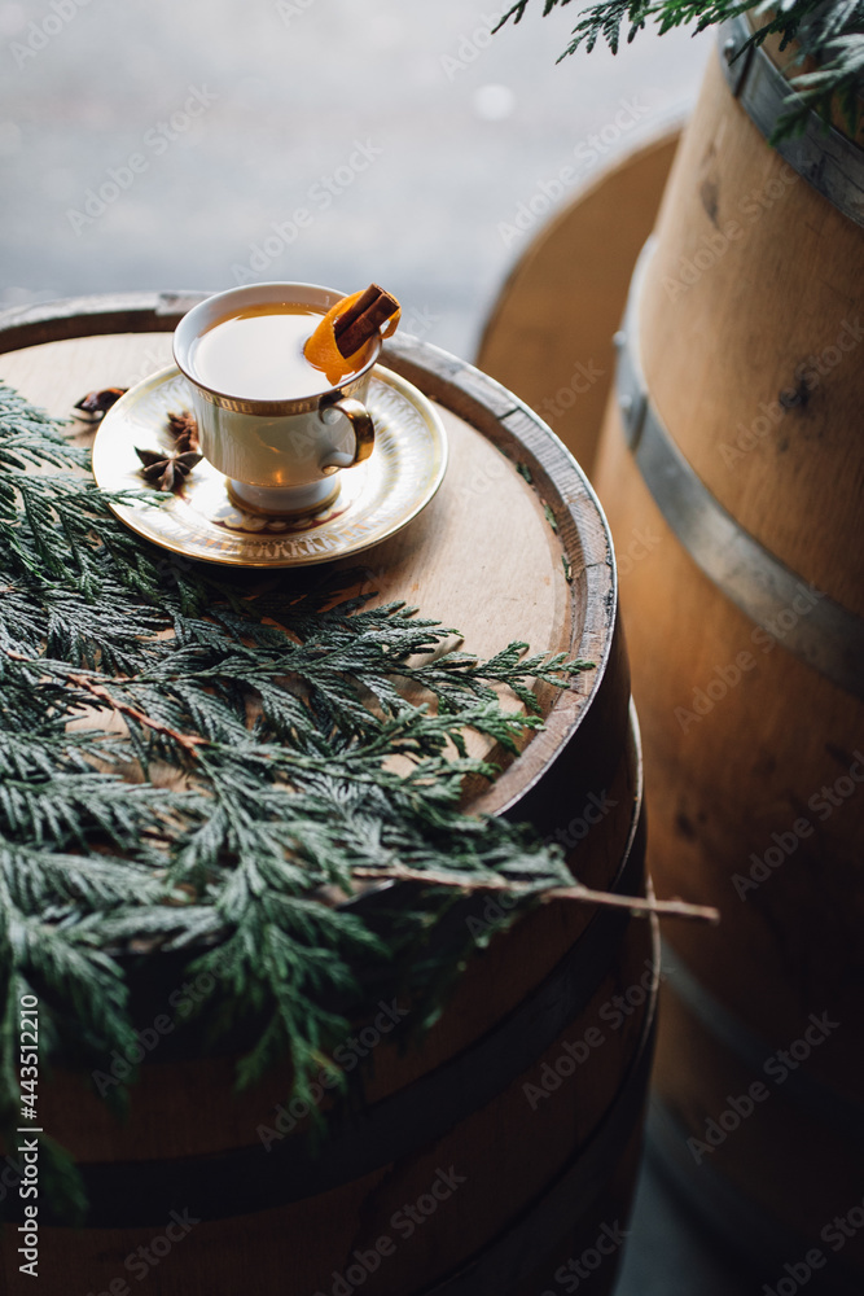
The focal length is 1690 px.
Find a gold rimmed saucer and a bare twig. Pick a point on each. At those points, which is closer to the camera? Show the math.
Gold rimmed saucer: pixel (254, 532), depth: about 72.2 cm
Bare twig: pixel (551, 893), depth: about 59.9 cm
Depths: 59.9 < 72.2
Closer to the camera: bare twig
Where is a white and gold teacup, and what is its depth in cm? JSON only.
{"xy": [270, 419], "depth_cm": 69.2}
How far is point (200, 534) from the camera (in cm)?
71.7
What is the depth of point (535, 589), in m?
0.719
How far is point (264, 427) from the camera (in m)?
0.695
